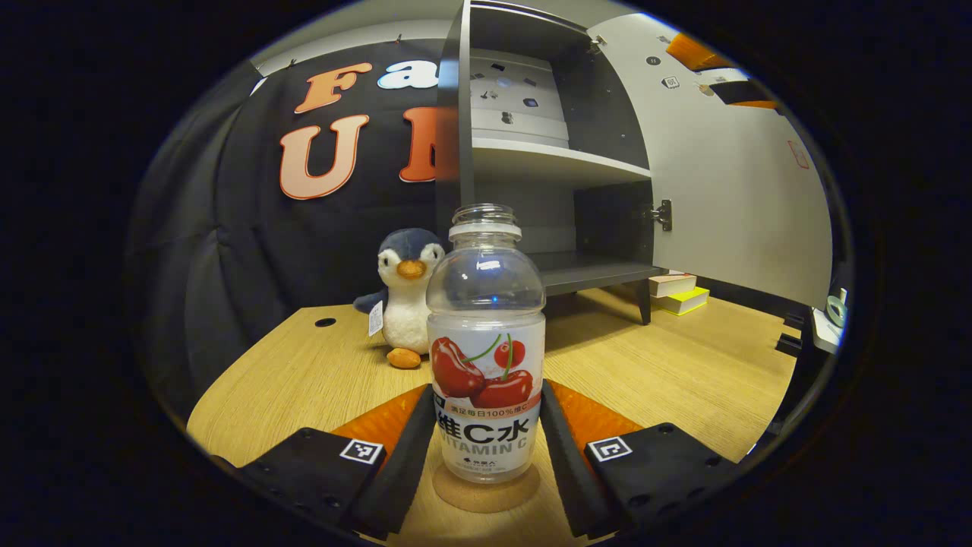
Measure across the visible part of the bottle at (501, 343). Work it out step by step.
Physical span ≈ 5.6 cm
Opposite edges: (430, 343), (544, 343)
Span in pixels = 544 - 430 = 114 px
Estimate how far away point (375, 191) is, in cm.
58.8
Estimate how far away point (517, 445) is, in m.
0.108
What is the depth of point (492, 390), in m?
0.103
